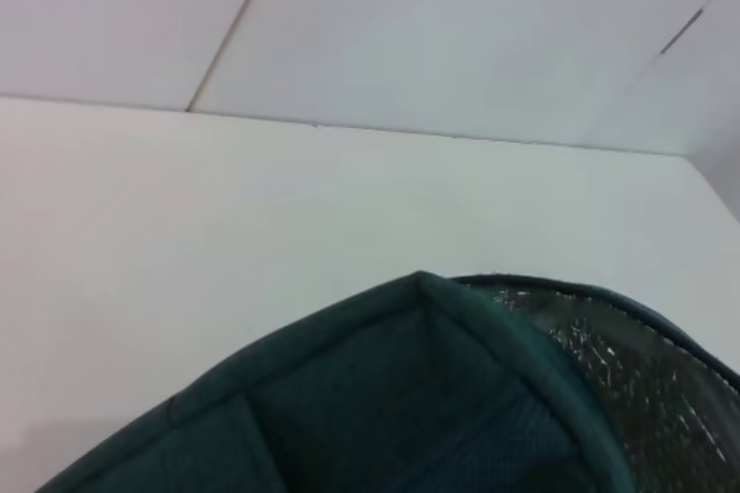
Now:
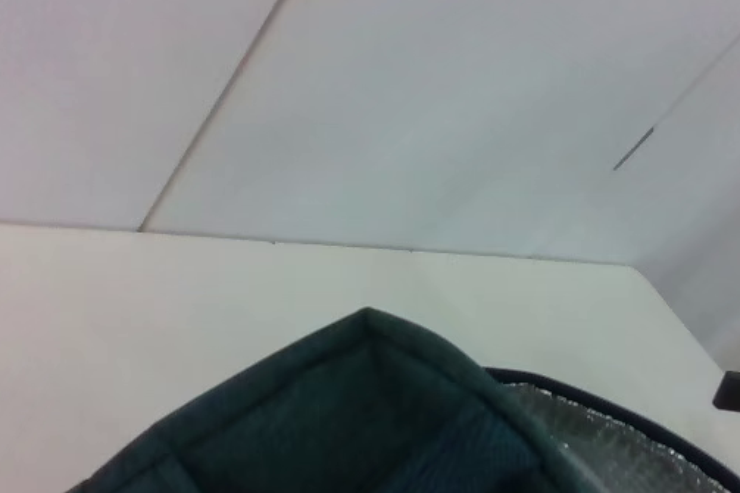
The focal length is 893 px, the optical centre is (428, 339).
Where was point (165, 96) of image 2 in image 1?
out of view
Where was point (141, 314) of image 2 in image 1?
[191, 188]
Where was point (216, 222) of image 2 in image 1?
[261, 104]
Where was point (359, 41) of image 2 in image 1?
out of view
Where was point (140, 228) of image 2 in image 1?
[187, 109]
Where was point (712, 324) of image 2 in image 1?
out of view
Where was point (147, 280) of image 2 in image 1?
[196, 157]
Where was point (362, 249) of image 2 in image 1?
[404, 134]
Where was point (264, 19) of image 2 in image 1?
out of view
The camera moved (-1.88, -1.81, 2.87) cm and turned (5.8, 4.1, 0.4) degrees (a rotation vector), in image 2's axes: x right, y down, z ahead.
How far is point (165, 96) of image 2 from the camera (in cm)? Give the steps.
Match in image 1: out of view, so can't triangulate
Estimated depth ≈ 40.0 cm
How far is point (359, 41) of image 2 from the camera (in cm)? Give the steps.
Match in image 1: out of view, so can't triangulate
Estimated depth ≈ 43.5 cm
